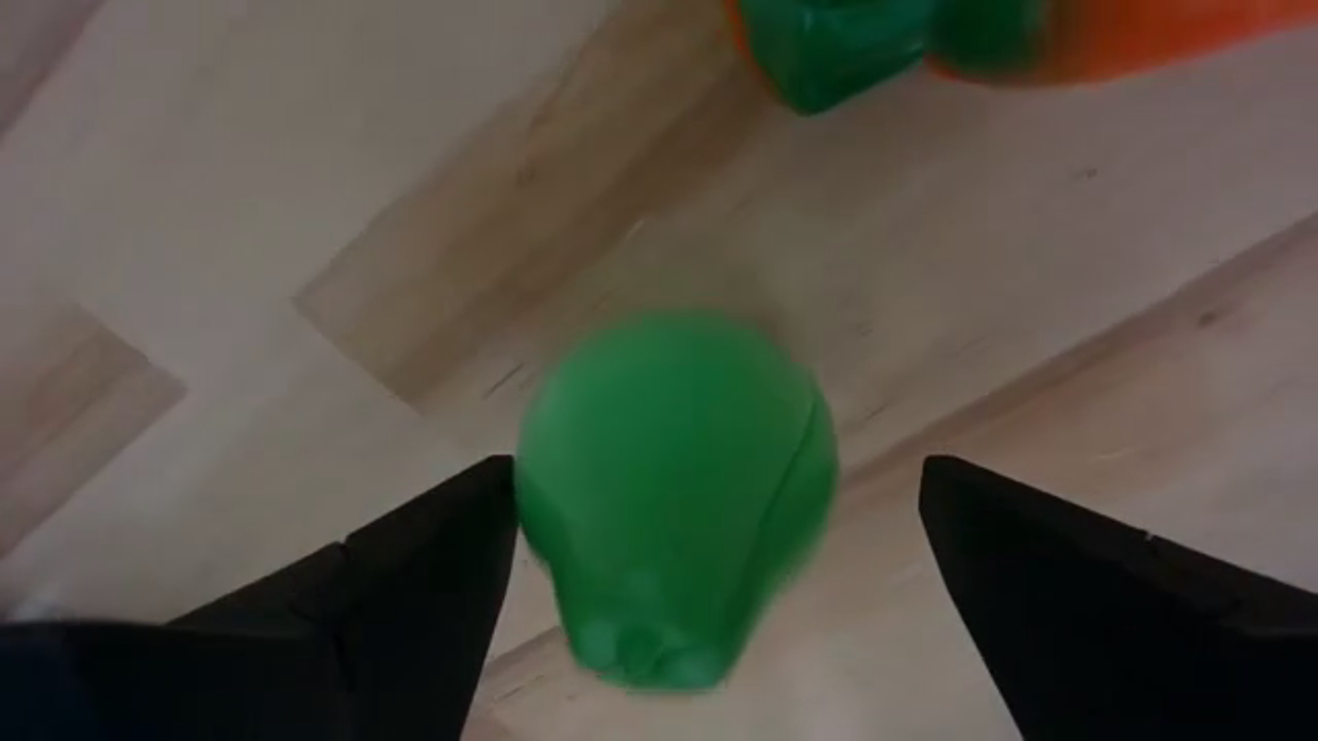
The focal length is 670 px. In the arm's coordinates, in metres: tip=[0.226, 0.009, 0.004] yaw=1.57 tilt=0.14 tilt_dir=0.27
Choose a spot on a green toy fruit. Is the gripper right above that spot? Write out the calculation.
Green toy fruit: at (676, 501)
Going straight down, the gripper lands at: (725, 491)
Offset right in the picture ≈ -0.009 m
Offset up in the picture ≈ 0.016 m
Picture right, in the arm's axes = (cos(yaw), sin(yaw)) = (cos(1.57), sin(1.57)) = (0.001, 1.000)
Picture up, in the arm's axes = (-sin(yaw), cos(yaw)) = (-1.000, 0.001)
Move = offset right × picture right + offset up × picture up = -0.009 × (0.001, 1.000) + 0.016 × (-1.000, 0.001) = (-0.016, -0.009) m
Goal = tip + move = (0.226, 0.009) + (-0.016, -0.009) = (0.210, 0.000) m
Distance to move = √((-0.016)² + (-0.009)²) = 0.018 m
Lined up (within 0.02 m)? 0.018 < 0.02, so yes
